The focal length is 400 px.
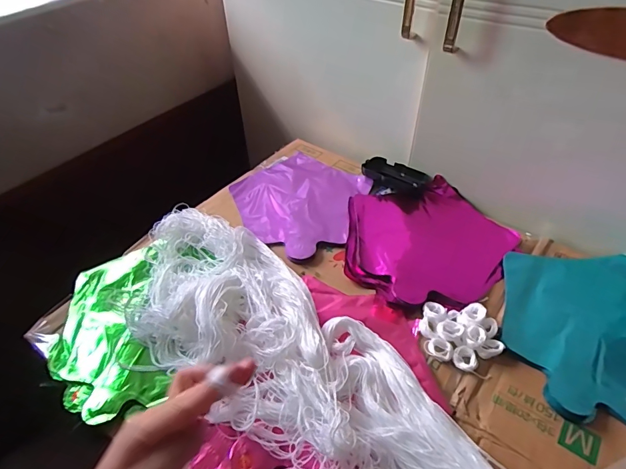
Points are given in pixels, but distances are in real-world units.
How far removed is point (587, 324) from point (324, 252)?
342 millimetres

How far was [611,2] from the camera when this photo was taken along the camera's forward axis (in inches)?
19.30

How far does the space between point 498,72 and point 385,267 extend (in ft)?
1.144

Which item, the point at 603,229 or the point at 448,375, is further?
the point at 603,229

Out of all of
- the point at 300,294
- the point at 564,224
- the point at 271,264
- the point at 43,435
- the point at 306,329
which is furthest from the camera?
the point at 43,435

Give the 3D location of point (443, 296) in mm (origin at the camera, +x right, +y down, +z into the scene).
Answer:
(169, 81, 539)

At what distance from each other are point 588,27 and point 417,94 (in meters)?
0.233

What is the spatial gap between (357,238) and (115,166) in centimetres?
66.2

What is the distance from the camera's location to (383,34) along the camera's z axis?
72.1 cm

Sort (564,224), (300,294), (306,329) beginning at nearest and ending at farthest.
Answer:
1. (306,329)
2. (300,294)
3. (564,224)

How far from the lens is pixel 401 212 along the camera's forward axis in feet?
2.208

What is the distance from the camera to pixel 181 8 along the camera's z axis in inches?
37.88

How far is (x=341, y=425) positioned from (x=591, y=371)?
294 millimetres

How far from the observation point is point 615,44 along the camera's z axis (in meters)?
0.467

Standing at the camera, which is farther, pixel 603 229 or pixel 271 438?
pixel 603 229

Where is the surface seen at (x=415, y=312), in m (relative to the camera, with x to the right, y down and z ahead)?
(0.129, 0.099, 0.520)

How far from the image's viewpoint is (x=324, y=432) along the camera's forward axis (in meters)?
0.387

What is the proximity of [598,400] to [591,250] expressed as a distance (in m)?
0.263

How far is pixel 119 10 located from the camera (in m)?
0.817

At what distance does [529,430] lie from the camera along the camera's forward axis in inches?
16.78

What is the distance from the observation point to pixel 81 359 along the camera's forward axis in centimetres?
50.7

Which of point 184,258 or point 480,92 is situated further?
point 480,92

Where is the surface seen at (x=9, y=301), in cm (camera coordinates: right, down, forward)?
(-63.3, 14.0, 80.4)
